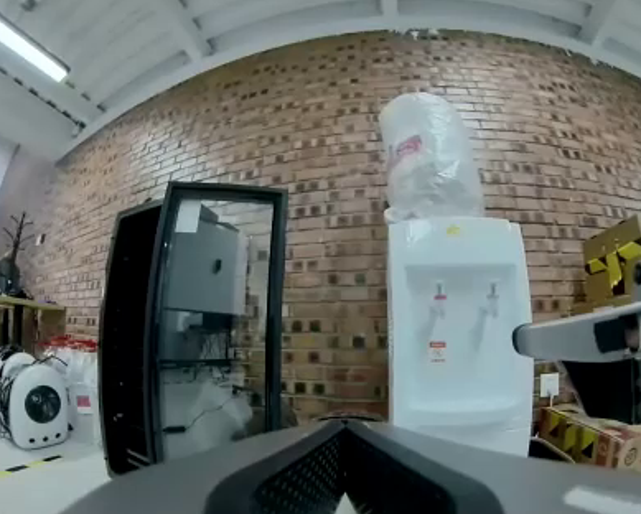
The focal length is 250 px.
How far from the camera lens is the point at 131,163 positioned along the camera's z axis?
63.04 inches

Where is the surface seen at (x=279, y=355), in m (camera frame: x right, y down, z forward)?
(-0.116, 0.264, 0.638)

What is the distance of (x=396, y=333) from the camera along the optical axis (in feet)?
1.516

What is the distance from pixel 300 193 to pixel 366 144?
0.379 meters

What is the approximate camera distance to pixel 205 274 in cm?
69.5

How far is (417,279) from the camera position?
484 mm

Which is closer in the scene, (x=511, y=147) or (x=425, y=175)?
(x=425, y=175)

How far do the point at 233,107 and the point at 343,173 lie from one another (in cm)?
91.8

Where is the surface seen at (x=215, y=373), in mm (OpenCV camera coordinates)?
(-300, 314, 619)

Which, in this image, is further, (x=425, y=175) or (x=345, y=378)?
(x=345, y=378)

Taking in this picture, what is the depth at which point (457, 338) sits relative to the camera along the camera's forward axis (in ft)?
1.468

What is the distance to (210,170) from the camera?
4.309 ft

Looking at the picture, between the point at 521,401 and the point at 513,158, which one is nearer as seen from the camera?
the point at 521,401

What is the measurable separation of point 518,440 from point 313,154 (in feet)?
4.165

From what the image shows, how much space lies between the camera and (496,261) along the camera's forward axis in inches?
17.70

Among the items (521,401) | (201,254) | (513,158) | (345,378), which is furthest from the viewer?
(513,158)

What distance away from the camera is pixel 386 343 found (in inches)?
33.15

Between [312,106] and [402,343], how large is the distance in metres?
1.293

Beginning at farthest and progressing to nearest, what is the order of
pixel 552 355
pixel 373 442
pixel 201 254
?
pixel 201 254, pixel 552 355, pixel 373 442

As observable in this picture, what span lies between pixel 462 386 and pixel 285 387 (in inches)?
27.10

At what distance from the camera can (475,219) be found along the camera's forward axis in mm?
481

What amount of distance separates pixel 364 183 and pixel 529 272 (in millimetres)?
765

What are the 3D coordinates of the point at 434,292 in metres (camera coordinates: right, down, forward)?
(0.234, 0.069, 0.475)
